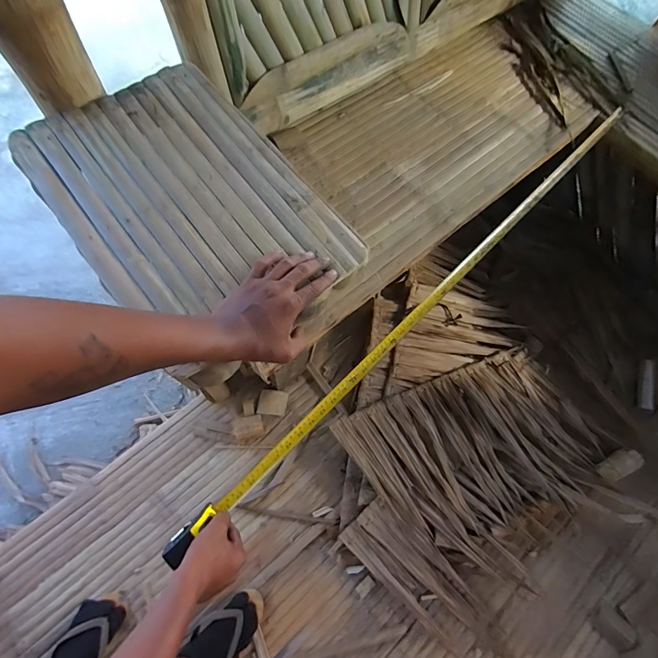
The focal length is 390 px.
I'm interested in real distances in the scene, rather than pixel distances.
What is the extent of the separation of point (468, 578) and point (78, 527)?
1.025m

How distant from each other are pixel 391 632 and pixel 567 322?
1.056 meters

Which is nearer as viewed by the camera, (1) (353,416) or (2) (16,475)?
(1) (353,416)

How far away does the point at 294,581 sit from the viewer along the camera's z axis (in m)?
0.998

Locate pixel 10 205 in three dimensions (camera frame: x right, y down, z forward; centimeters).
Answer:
(-139.9, -54.5, 171.7)

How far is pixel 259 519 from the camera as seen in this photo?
3.432 ft

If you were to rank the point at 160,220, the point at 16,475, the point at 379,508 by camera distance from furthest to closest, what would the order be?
the point at 16,475
the point at 379,508
the point at 160,220

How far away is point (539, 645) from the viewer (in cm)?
99.0

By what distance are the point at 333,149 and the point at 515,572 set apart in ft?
3.857

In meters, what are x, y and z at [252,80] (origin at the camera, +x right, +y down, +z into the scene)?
(-0.156, -0.511, 0.802)

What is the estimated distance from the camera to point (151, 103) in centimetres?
58.9

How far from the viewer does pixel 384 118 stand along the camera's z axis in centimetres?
98.9

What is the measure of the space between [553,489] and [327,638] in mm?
695

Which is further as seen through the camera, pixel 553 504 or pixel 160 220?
pixel 553 504

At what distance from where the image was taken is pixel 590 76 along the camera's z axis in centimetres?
110.8

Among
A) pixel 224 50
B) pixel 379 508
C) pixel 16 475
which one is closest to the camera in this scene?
pixel 224 50

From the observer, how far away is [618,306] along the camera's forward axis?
146.3 centimetres

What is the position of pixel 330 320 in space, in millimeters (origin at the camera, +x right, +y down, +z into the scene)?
(3, -16, 778)

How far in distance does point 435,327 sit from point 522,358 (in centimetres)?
29.8

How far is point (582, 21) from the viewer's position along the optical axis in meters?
1.228

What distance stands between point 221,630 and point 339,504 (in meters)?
0.389

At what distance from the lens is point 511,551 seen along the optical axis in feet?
3.433

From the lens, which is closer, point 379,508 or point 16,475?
point 379,508
